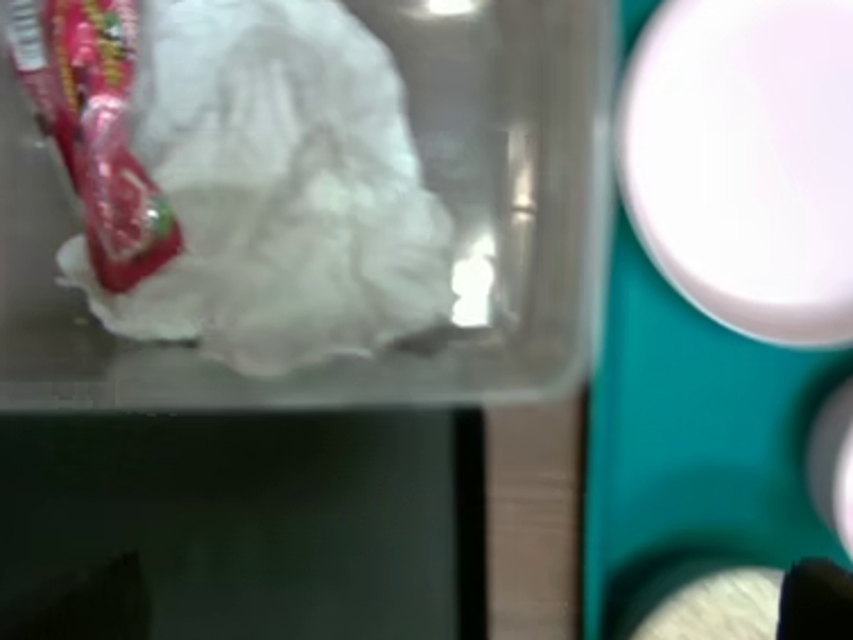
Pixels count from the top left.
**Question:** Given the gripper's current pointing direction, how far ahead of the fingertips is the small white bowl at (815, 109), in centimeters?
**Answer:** 28.3cm.

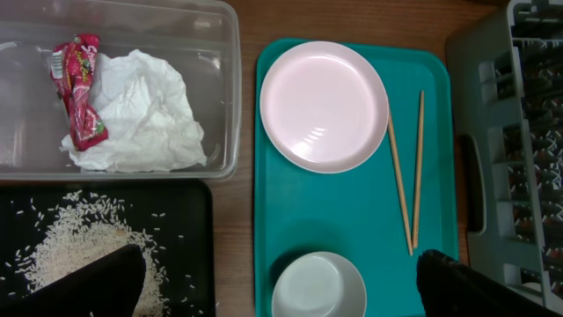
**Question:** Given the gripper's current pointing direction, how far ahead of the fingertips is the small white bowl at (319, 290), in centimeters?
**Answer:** 20.1cm.

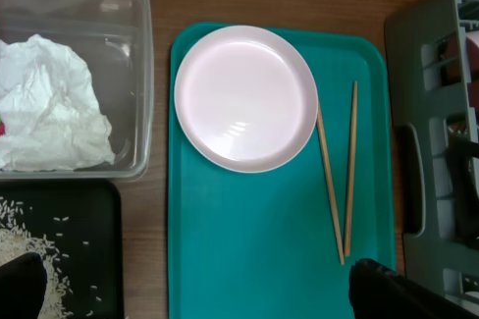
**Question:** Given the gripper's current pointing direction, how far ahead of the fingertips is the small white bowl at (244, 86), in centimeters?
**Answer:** 34.3cm.

